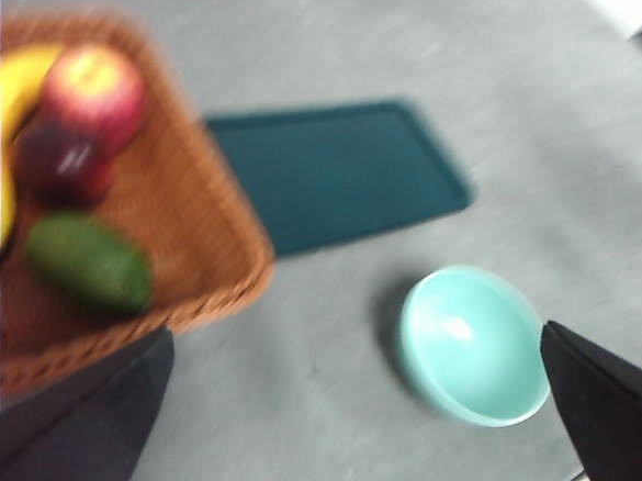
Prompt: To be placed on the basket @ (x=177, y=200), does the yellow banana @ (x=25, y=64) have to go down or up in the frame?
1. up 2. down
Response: 2

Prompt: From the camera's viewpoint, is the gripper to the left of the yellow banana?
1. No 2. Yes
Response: 1

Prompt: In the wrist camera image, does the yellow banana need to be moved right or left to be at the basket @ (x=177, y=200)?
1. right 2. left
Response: 1

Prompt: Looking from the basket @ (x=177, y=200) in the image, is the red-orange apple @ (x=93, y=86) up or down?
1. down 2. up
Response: 2

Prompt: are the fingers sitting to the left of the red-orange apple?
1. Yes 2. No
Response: 2

